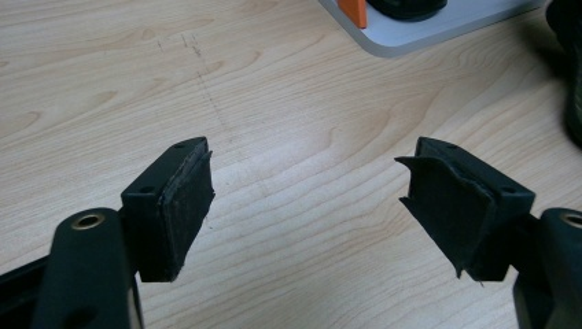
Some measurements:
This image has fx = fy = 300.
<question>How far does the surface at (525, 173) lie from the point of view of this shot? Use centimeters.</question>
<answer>I'd estimate 20.9 cm.</answer>
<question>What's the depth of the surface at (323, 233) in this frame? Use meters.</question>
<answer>Roughly 0.176 m from the viewpoint.</answer>
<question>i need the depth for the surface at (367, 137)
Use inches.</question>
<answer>That's 8.5 in.</answer>
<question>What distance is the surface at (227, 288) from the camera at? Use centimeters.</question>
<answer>The surface at (227, 288) sits about 15.7 cm away.</answer>
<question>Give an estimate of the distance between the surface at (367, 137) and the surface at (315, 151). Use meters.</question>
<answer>That's roughly 0.041 m.</answer>
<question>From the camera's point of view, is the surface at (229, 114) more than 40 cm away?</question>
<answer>nope</answer>
